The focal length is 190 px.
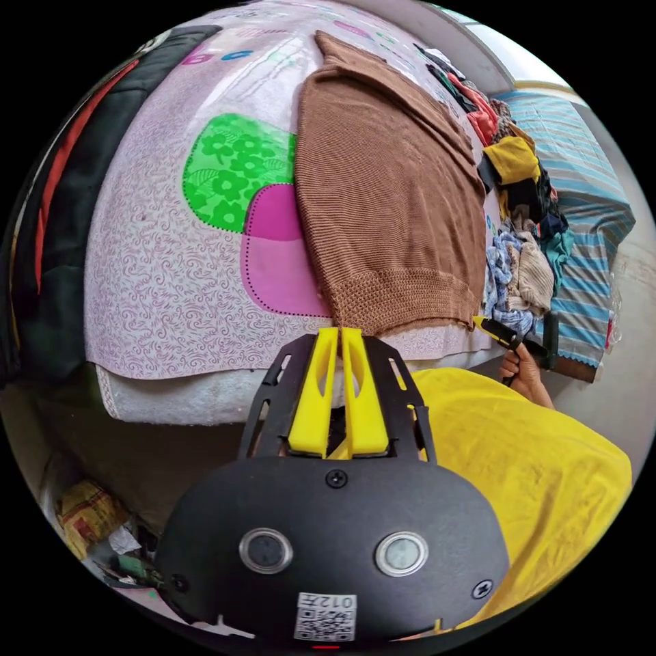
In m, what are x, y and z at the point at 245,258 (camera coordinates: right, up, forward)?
(-0.066, 0.059, 0.137)

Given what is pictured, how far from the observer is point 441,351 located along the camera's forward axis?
29.7 cm

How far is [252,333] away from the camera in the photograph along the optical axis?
0.497ft

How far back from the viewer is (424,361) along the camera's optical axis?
0.285m

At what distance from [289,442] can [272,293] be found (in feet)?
0.397

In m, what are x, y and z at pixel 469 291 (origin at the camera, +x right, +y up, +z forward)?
(0.281, 0.085, 0.323)

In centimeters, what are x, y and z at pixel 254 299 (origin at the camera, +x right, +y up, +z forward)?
(-6.1, 2.7, 14.7)

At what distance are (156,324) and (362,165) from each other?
0.248 metres

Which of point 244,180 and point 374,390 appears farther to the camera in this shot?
point 244,180

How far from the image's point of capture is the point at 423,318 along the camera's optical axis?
0.810ft

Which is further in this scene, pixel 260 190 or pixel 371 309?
pixel 371 309

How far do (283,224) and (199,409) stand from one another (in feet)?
0.590

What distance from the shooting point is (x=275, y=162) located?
0.129m

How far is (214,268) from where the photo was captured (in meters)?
0.125

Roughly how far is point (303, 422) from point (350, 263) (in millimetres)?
151

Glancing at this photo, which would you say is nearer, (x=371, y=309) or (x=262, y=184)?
(x=262, y=184)

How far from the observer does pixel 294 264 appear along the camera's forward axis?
16.0cm

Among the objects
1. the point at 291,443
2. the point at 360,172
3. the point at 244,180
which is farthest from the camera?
the point at 360,172

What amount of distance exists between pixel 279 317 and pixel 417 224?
0.210m

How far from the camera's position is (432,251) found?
23.1 cm

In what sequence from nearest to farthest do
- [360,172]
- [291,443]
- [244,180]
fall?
[291,443] < [244,180] < [360,172]

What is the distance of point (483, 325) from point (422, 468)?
1.277 ft

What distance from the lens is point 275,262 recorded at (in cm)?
15.1
